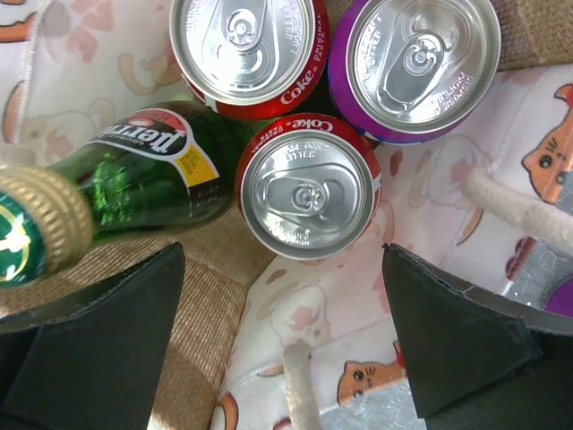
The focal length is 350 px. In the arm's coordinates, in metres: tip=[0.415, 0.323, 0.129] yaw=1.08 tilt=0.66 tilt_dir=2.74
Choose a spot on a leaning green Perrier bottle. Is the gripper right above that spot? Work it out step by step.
Leaning green Perrier bottle: pixel (134, 175)
Going straight down, the gripper lands at: (282, 255)
Offset right in the image ≈ -0.048 m
Offset up in the image ≈ 0.038 m
Image right, in the arm's axes = (cos(yaw), sin(yaw)) = (cos(1.08), sin(1.08)) = (0.471, 0.882)
Image up, in the arm's axes = (-sin(yaw), cos(yaw)) = (-0.882, 0.471)
Move = offset right × image right + offset up × image up = -0.048 × (0.471, 0.882) + 0.038 × (-0.882, 0.471) = (-0.056, -0.024) m
New position = tip + move = (0.415, 0.323) + (-0.056, -0.024) = (0.359, 0.299) m
Length of the move = √((-0.056)² + (-0.024)²) = 0.061 m
Lined up (within 0.02 m)? 0.061 ≥ 0.02, so no
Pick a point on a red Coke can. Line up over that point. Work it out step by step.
Red Coke can: pixel (309, 185)
Going straight down, the gripper lands at: (282, 255)
Offset right in the image ≈ 0.011 m
Offset up in the image ≈ 0.032 m
Image right, in the arm's axes = (cos(yaw), sin(yaw)) = (cos(1.08), sin(1.08)) = (0.471, 0.882)
Image up, in the arm's axes = (-sin(yaw), cos(yaw)) = (-0.882, 0.471)
Move = offset right × image right + offset up × image up = 0.011 × (0.471, 0.882) + 0.032 × (-0.882, 0.471) = (-0.023, 0.025) m
New position = tip + move = (0.415, 0.323) + (-0.023, 0.025) = (0.392, 0.348) m
Length of the move = √((-0.023)² + 0.025²) = 0.034 m
Lined up before the move (within 0.02 m)? 0.034 ≥ 0.02, so no
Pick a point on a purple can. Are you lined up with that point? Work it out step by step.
Purple can: pixel (414, 63)
Going straight down, the gripper lands at: (282, 255)
Offset right in the image ≈ 0.047 m
Offset up in the image ≈ 0.076 m
Image right, in the arm's axes = (cos(yaw), sin(yaw)) = (cos(1.08), sin(1.08)) = (0.471, 0.882)
Image up, in the arm's axes = (-sin(yaw), cos(yaw)) = (-0.882, 0.471)
Move = offset right × image right + offset up × image up = 0.047 × (0.471, 0.882) + 0.076 × (-0.882, 0.471) = (-0.045, 0.077) m
New position = tip + move = (0.415, 0.323) + (-0.045, 0.077) = (0.370, 0.400) m
Length of the move = √((-0.045)² + 0.077²) = 0.089 m
Lined up (within 0.02 m)? 0.089 ≥ 0.02, so no
